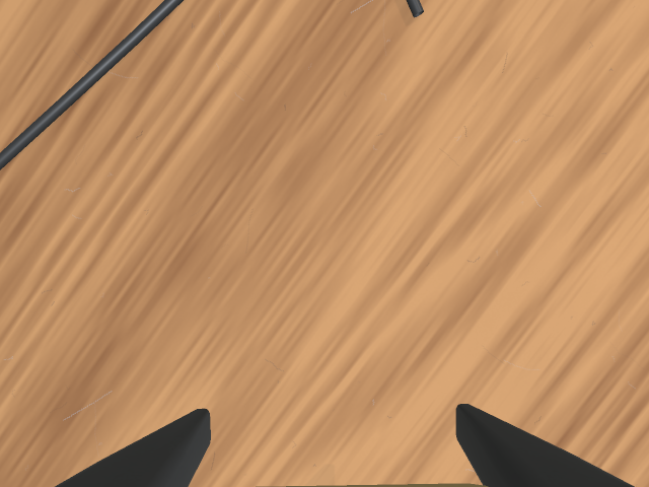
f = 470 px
Question: Find the depth of the point at (x=605, y=374). (in inches)
Answer: Approx. 6.7 inches.

Question: Camera distance of the point at (x=569, y=25) (inches)?
Answer: Approx. 6.3 inches.

Question: What's the range from the camera to the point at (x=42, y=301) (inches)?
Answer: Approx. 6.4 inches.

Question: How much distance lies between the point at (x=42, y=301) and the point at (x=132, y=290), point to point (inches)?
Answer: Approx. 1.2 inches.

